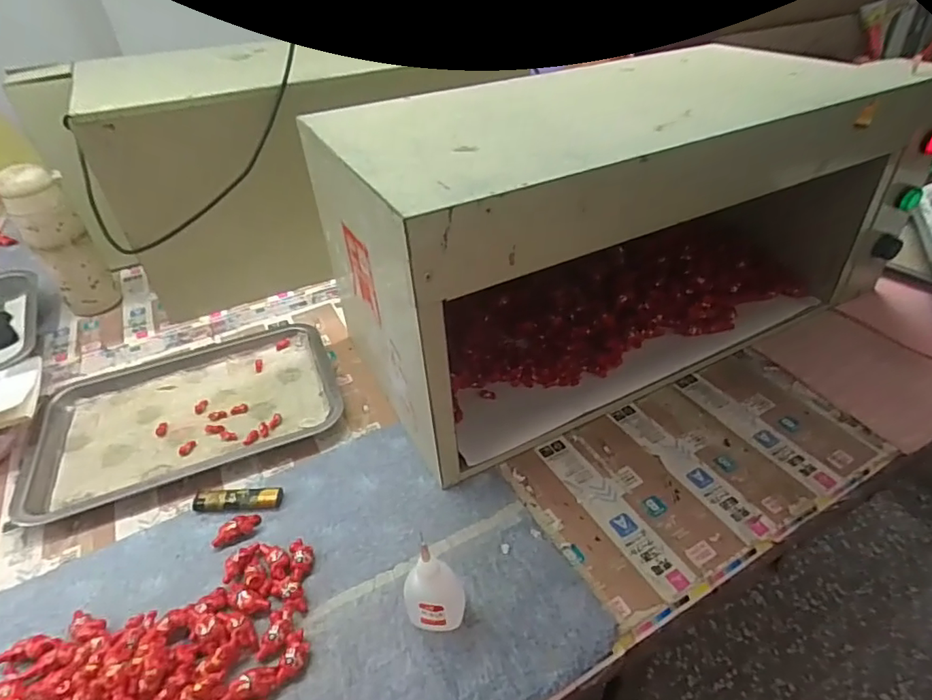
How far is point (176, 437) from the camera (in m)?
0.61
